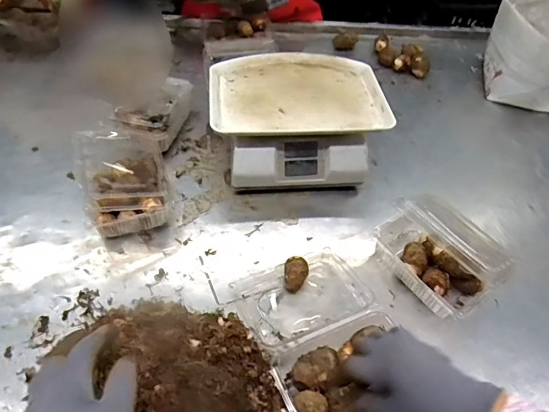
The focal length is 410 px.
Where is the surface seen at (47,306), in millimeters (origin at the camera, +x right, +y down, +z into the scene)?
(-307, 136, 556)

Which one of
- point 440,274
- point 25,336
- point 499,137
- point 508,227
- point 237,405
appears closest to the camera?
point 237,405

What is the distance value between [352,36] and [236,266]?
714mm

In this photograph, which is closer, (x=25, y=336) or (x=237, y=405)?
(x=237, y=405)

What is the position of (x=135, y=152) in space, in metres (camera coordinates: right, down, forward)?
(-0.243, -0.093, 0.722)

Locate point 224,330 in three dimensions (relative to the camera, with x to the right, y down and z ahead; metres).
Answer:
(-0.066, 0.163, 0.541)

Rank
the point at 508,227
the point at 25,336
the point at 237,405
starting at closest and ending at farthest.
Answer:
the point at 237,405, the point at 25,336, the point at 508,227

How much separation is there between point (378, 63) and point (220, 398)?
876mm

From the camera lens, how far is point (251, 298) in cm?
58.6

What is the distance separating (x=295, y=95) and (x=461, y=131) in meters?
0.393

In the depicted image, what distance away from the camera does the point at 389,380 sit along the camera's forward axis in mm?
375

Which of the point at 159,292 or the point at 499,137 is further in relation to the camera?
the point at 499,137

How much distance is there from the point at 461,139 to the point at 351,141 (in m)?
0.315

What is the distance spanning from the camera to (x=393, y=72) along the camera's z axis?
1.009 m

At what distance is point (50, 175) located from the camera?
707 mm

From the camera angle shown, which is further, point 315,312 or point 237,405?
point 315,312

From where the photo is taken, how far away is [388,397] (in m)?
0.375

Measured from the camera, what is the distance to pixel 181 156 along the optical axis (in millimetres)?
768

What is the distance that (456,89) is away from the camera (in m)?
1.003

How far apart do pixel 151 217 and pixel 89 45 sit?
0.566 meters

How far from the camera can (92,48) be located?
3.119 ft

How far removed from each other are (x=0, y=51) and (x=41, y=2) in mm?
148

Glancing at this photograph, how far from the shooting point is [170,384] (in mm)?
468
